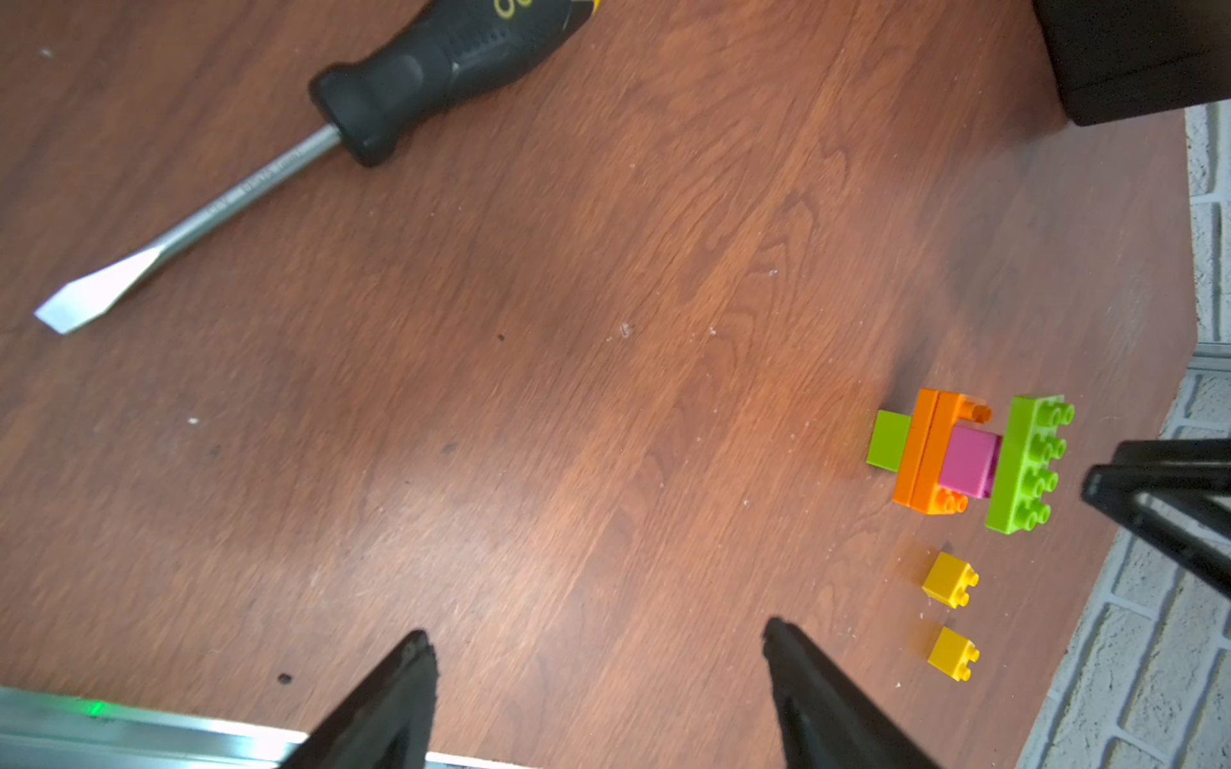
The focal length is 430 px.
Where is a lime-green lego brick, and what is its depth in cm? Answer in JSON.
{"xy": [1032, 444], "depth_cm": 22.4}
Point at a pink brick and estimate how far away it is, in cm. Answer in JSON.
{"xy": [972, 455], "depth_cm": 23.4}
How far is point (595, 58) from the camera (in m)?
0.151
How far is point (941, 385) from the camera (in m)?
0.288
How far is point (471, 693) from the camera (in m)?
0.172
